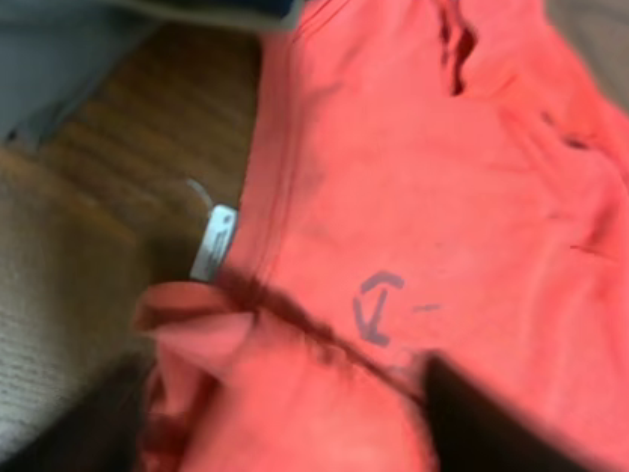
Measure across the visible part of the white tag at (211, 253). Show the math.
Physical size ~ 3.4 cm
Edge pixels: (201, 281), (228, 206)
Size in the image = sqrt((228 - 201)**2 + (281 - 206)**2) = 80 px
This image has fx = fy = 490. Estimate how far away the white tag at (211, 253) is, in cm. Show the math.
Depth = focal length * physical size / size in the image = 490 * 3.4 / 80 = 20.8 cm
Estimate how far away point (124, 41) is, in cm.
18.1
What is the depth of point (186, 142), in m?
0.207
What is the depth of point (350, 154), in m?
0.235
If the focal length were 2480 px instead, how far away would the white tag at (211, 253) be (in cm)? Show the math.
Depth = focal length * physical size / size in the image = 2480 * 3.4 / 80 = 105.4 cm
